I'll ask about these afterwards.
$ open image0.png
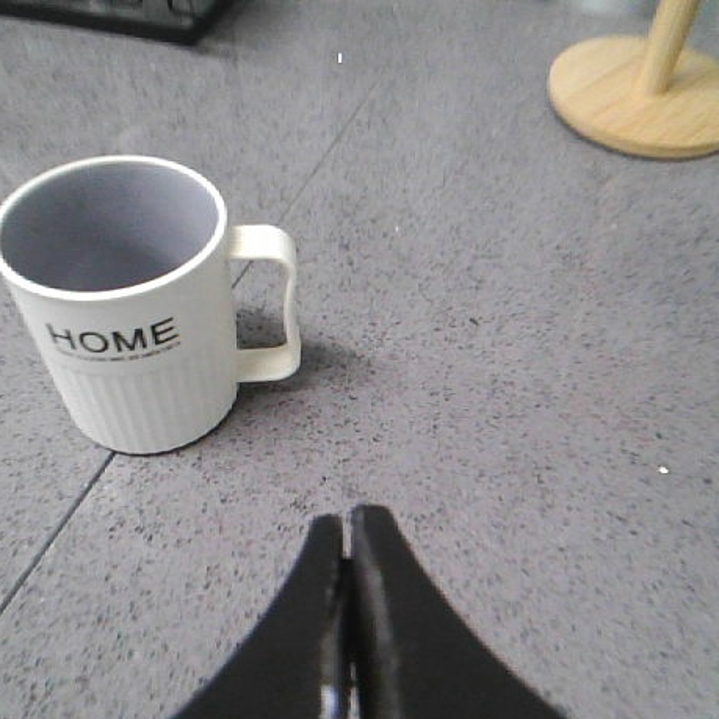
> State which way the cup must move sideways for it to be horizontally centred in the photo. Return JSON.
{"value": "right"}
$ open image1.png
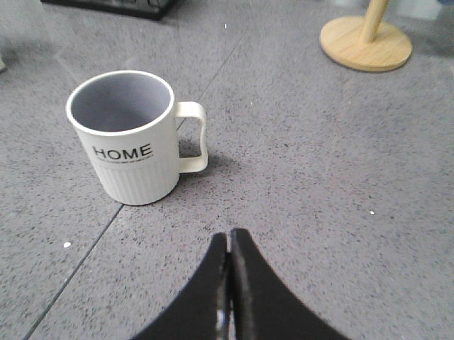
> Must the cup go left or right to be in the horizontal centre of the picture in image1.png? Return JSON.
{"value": "right"}
